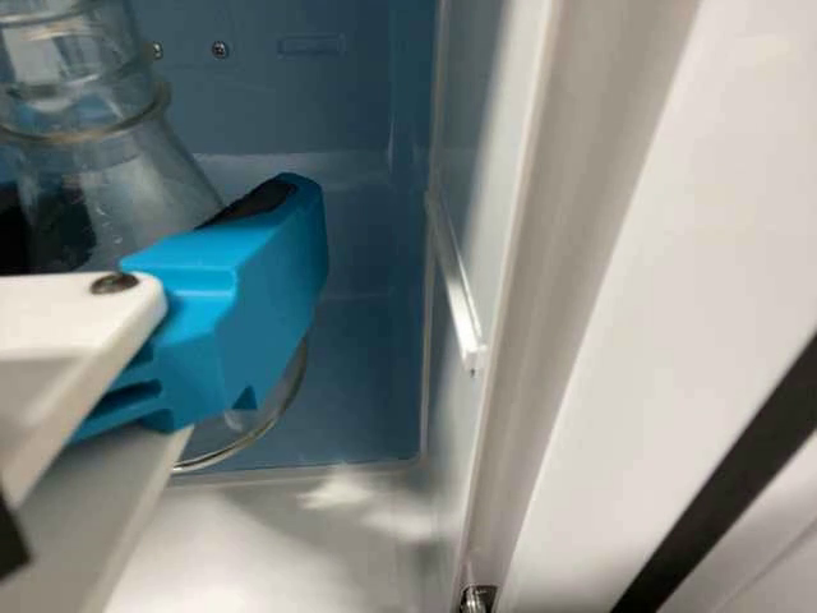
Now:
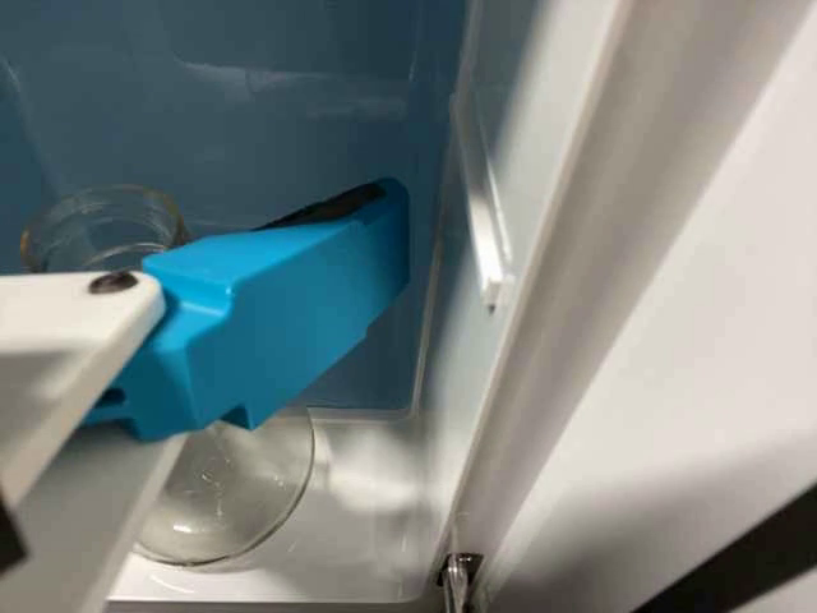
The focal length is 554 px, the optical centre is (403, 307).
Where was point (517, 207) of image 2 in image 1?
[481, 295]
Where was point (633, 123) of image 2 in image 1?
[549, 243]
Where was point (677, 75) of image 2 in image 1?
[572, 214]
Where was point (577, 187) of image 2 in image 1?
[519, 285]
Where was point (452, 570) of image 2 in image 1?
[470, 603]
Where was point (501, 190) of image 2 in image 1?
[469, 277]
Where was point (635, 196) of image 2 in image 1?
[561, 289]
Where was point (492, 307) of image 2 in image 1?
[472, 371]
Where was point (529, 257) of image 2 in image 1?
[492, 335]
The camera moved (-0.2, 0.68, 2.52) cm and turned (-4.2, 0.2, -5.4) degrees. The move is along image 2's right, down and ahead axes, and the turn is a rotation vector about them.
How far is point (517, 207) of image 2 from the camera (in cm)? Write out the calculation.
Match in image 1: (481, 295)
Lens distortion: small
With the camera's turn undone = (481, 295) rotated by (4.2, -0.2, 5.4) degrees = (482, 262)
Shift in y = 262 - 207 = 55 px
Pixels from centre = 262 - 307 = -45 px
Depth = (focal length * move down - pixels from centre * move ahead) / shift = (554 * 0.68 - (-45) * 2.52) / 55 = (376.72 - (-113.4)) / 55 = 490.12 / 55 = 8.9 cm
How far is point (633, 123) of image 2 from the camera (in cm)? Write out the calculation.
Match in image 1: (549, 243)
Lens distortion: small
With the camera's turn undone = (549, 243) rotated by (4.2, -0.2, 5.4) degrees = (556, 216)
Shift in y = 216 - 123 = 93 px
Pixels from centre = 216 - 307 = -91 px
Depth = (focal length * move down - pixels from centre * move ahead) / shift = (554 * 0.68 - (-91) * 2.52) / 93 = (376.72 - (-229.32)) / 93 = 606.04 / 93 = 6.5 cm
